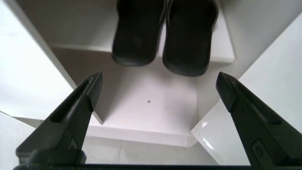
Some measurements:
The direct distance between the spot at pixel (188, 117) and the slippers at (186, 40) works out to 22.0 cm.
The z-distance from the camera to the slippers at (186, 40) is 22.6 cm.
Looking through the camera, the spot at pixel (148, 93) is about 41.8 cm away.
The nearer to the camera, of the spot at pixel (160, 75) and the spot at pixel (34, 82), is the spot at pixel (34, 82).
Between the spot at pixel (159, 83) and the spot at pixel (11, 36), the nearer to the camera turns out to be the spot at pixel (11, 36).
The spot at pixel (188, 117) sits 38.4 cm from the camera.
